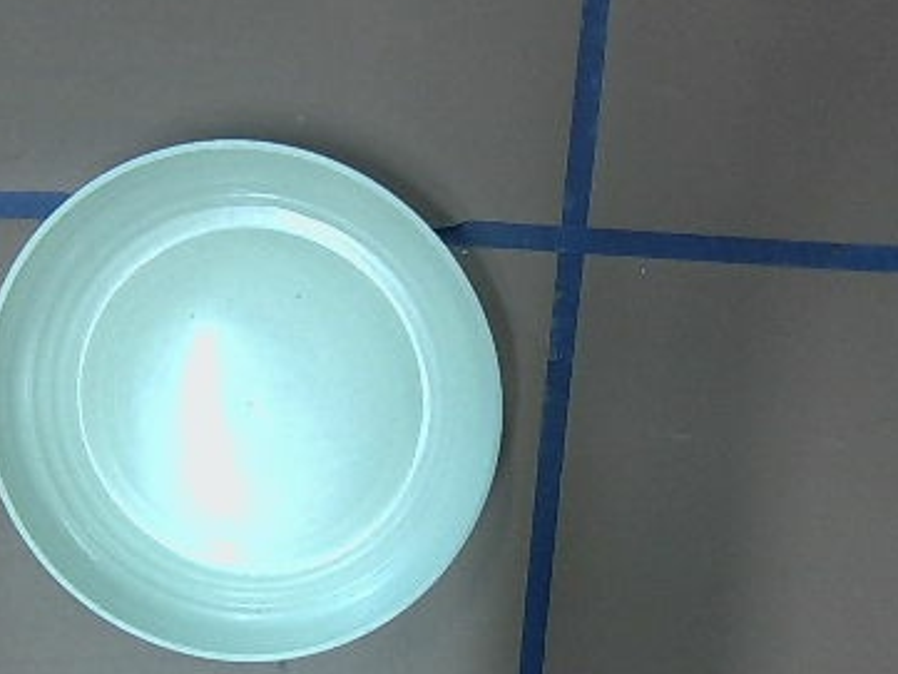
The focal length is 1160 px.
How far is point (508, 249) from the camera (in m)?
0.445
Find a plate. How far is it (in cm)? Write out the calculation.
Pixel: (240, 396)
Edge pixels: (241, 143), (241, 660)
Apparent size = 660 - 143 = 517 px
Physical size ≈ 19.7 cm
Depth = focal length × physical size / apparent size = 1160 × 19.7 / 517 = 44.2 cm
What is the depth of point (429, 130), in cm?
43.6
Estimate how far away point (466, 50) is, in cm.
42.9
